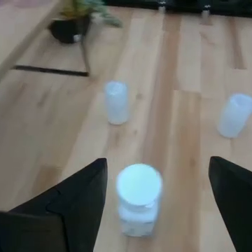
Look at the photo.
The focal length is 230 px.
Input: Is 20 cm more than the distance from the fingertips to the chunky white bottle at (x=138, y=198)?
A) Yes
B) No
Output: A) Yes
